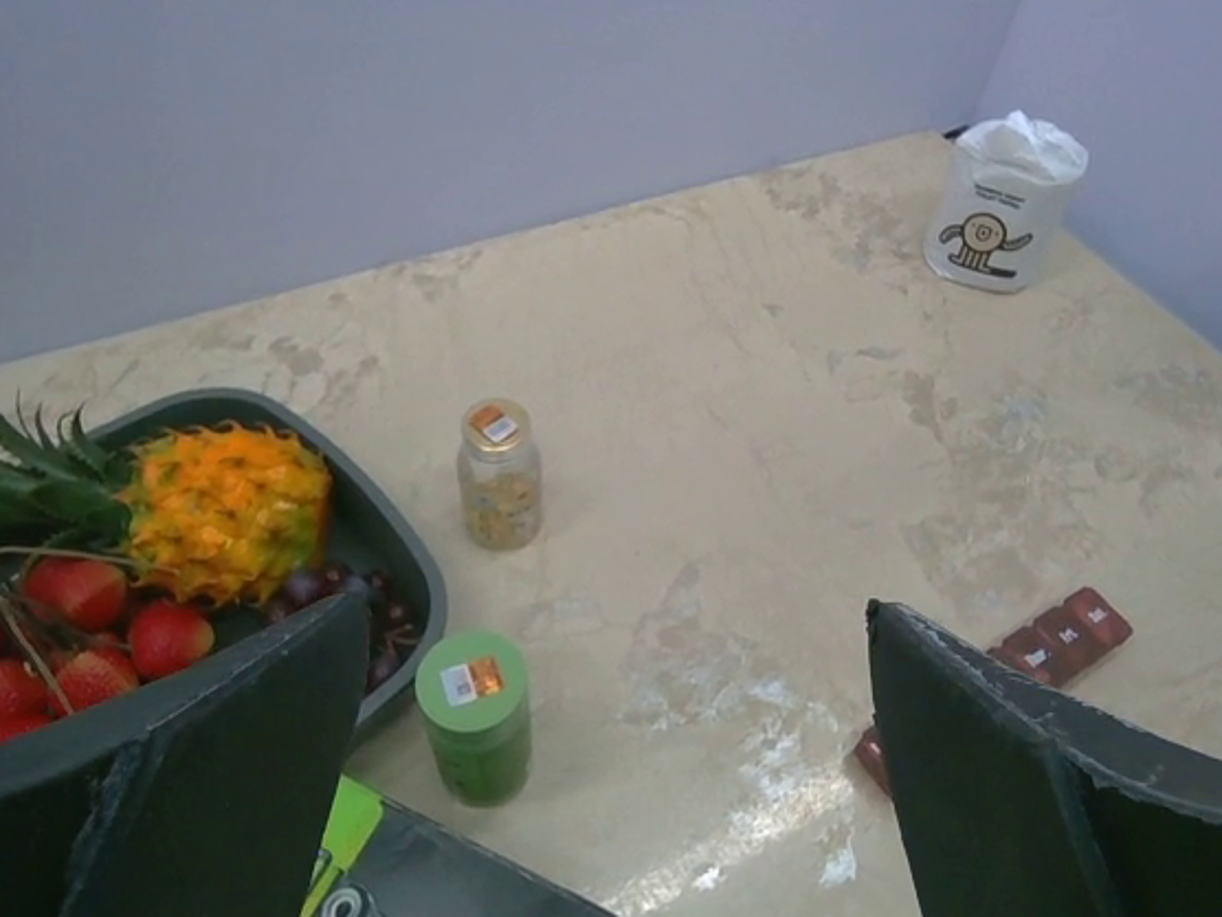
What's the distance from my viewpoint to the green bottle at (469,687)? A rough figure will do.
38 cm
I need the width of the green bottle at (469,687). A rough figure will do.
4 cm
